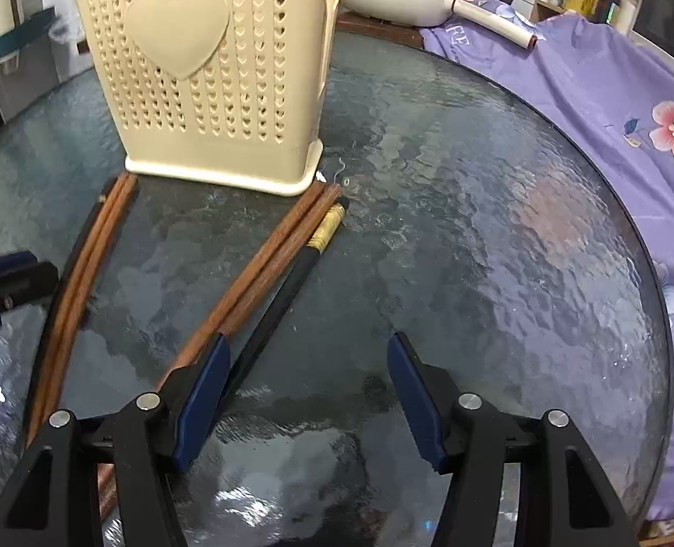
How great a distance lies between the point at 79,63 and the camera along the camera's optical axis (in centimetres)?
50.9

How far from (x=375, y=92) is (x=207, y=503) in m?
0.345

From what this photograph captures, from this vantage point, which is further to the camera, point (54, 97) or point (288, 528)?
point (54, 97)

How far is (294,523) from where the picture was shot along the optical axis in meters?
0.094

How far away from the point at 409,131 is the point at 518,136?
0.477 feet

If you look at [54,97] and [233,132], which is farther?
[54,97]

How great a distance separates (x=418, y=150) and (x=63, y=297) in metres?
0.255

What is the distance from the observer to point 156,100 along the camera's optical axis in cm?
13.7

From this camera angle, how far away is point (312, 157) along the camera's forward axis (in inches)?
7.55

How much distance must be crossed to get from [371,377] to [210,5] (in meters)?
0.172

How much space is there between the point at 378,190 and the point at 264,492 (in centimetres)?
17.5

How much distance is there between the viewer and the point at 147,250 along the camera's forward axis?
0.150 meters

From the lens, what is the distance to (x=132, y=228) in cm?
15.6

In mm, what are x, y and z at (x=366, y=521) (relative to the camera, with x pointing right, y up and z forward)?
(14, -96, 97)

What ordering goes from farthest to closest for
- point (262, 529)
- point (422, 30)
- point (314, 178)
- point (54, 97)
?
point (422, 30) → point (54, 97) → point (314, 178) → point (262, 529)

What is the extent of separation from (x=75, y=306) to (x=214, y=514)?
115mm

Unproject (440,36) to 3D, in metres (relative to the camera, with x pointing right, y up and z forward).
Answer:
(0.224, 0.470, 0.499)

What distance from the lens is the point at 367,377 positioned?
131 millimetres

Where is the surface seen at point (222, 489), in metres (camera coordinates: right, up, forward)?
(-0.041, -0.083, 0.097)

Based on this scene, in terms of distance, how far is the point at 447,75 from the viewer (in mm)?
365

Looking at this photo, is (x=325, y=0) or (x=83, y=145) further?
(x=83, y=145)

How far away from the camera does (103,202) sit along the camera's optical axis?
157mm

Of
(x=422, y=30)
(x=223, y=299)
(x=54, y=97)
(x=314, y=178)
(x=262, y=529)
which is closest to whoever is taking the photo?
(x=262, y=529)
